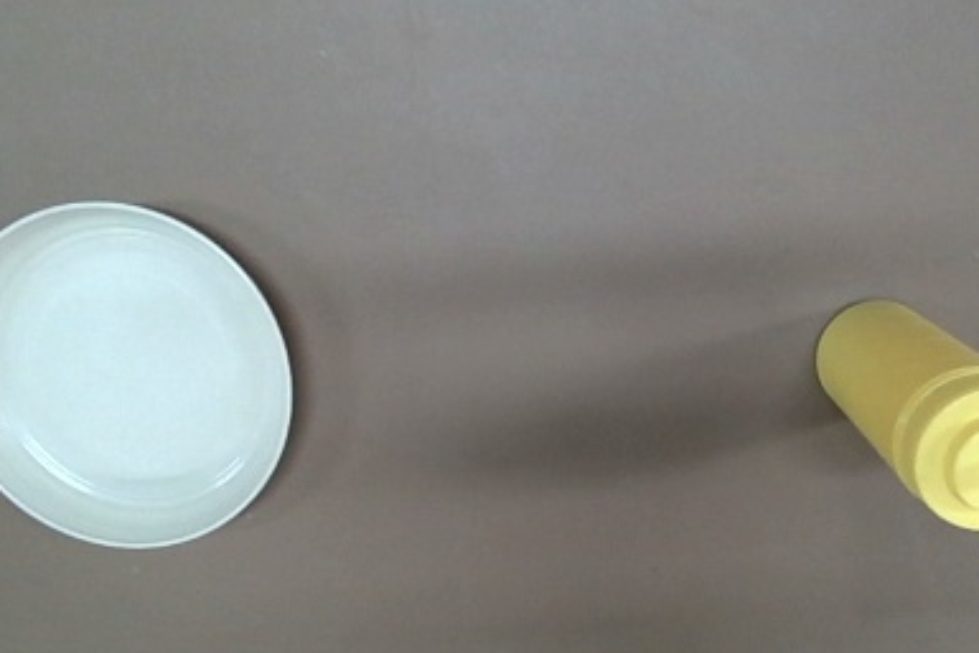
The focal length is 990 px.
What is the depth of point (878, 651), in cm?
59.0
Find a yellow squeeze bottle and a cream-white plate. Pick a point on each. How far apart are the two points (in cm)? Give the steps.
Yellow squeeze bottle: pixel (970, 438), depth ≈ 37.9 cm
Cream-white plate: pixel (110, 349), depth ≈ 55.8 cm
Difference in the image plane ≈ 41.0 cm
Depth difference = 55.8 - 37.9 = 17.9 cm
Straight-line distance = √(difference in the image plane² + depth difference²) = √(41.0² + 17.9²) = 44.7 cm
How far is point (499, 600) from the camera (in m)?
0.592
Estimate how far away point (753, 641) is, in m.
0.592
